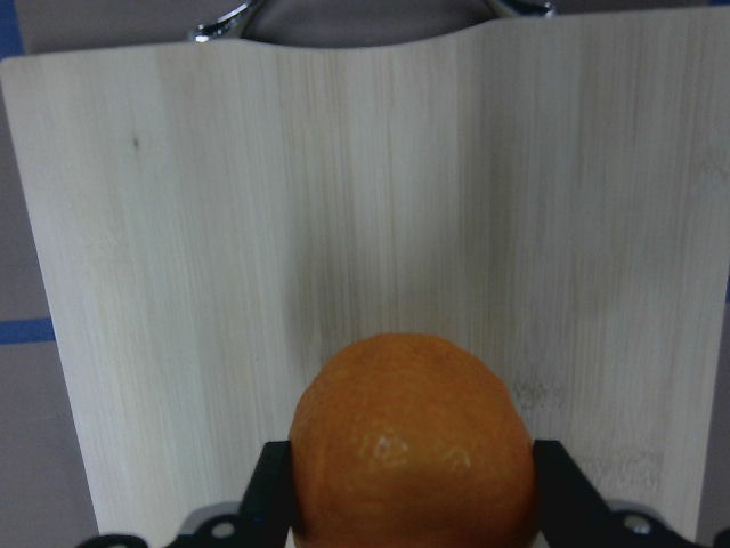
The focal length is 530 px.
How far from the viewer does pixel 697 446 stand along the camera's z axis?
0.634ft

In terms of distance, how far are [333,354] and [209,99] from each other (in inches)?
3.69

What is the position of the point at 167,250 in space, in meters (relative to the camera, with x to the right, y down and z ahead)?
(-0.068, -0.009, 0.179)

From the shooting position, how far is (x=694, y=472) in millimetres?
196

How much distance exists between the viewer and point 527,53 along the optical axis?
0.520ft

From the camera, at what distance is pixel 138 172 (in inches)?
6.79

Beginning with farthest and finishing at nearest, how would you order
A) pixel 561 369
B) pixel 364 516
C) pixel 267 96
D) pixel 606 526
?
pixel 561 369 > pixel 267 96 > pixel 364 516 > pixel 606 526

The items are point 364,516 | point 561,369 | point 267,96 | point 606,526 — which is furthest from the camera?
point 561,369

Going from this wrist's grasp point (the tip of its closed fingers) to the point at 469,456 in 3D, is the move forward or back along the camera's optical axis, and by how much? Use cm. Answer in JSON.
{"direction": "back", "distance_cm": 2.7}

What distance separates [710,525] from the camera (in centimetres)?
21.8

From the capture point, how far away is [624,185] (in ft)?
0.552

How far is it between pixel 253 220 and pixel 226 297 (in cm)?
2.9

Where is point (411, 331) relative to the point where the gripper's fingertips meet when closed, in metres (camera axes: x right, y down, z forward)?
(0.003, -0.038, 0.024)

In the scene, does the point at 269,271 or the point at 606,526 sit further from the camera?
the point at 269,271

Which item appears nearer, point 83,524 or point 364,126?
point 364,126

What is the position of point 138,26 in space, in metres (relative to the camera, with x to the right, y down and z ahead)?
(-0.076, -0.082, 0.174)

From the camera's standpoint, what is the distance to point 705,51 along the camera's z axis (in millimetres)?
157

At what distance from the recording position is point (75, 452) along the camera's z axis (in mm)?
220

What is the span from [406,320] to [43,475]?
17.1cm

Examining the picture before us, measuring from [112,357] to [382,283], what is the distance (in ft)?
0.335

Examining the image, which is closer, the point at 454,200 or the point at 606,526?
the point at 606,526

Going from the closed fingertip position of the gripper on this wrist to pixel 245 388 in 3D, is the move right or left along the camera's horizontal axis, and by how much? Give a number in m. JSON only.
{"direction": "left", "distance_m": 0.057}

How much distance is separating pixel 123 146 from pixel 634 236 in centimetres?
16.8

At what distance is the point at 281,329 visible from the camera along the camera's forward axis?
0.186m

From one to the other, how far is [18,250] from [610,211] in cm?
21.1

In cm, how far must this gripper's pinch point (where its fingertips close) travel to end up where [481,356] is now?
4.8

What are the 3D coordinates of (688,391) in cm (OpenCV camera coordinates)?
(11.3, 4.1, 18.7)
